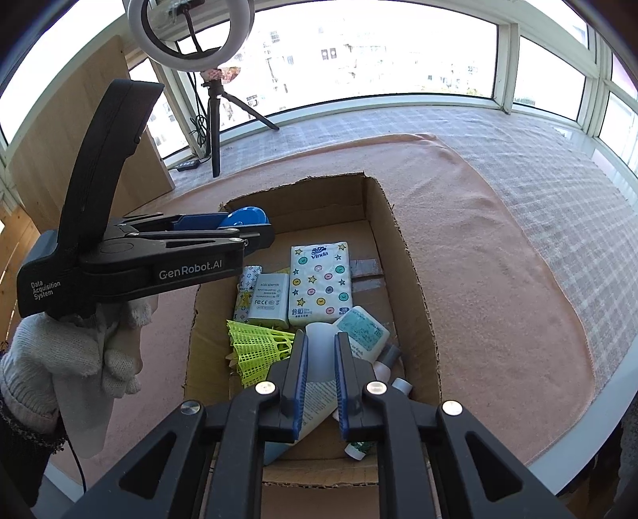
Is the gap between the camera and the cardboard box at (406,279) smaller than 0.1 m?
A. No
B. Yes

A

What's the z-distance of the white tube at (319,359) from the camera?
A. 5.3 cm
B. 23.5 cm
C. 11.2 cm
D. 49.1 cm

C

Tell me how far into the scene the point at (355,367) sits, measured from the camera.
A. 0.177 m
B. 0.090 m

B

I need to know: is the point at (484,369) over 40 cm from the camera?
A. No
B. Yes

A

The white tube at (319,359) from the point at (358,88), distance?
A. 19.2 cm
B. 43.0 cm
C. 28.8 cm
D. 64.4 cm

D

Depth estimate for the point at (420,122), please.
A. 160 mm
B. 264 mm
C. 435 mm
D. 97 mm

C

